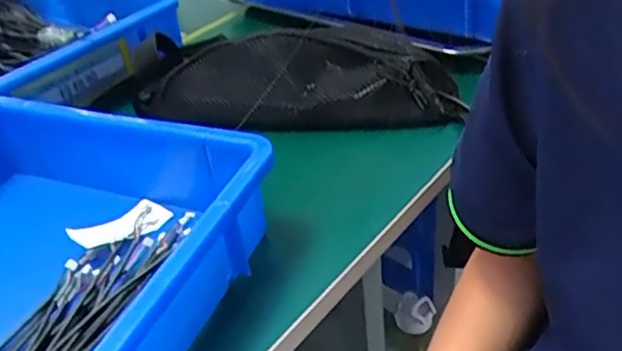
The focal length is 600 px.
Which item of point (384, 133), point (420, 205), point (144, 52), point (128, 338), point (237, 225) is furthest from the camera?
point (144, 52)

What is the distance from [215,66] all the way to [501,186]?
293 millimetres

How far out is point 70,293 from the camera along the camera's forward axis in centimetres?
40.1

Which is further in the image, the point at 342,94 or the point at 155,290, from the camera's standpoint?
the point at 342,94

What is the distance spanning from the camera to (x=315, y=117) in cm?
53.3

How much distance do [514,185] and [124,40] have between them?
48.0 centimetres

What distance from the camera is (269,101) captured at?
0.548 metres

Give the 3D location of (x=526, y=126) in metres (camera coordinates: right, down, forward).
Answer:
(0.118, -0.027, 0.329)

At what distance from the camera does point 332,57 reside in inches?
22.79

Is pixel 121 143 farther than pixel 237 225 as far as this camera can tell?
Yes

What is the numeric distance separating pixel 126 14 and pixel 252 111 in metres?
0.197

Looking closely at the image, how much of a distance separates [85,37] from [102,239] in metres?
0.231

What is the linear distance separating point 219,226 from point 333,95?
0.226 metres

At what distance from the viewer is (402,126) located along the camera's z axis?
0.527m

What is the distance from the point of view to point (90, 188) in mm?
517

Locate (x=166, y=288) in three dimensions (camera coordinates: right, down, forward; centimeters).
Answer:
(-7.5, 5.9, 31.3)

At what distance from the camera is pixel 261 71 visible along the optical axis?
1.817ft

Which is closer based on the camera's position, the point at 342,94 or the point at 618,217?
the point at 618,217

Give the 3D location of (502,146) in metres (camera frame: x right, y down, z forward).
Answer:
(0.114, -0.017, 0.360)

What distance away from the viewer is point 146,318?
0.301 m

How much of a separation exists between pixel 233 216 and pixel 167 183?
0.429ft

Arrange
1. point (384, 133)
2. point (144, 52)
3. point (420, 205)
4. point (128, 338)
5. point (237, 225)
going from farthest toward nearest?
point (144, 52) > point (384, 133) > point (420, 205) > point (237, 225) > point (128, 338)

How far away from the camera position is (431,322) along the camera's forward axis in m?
0.994
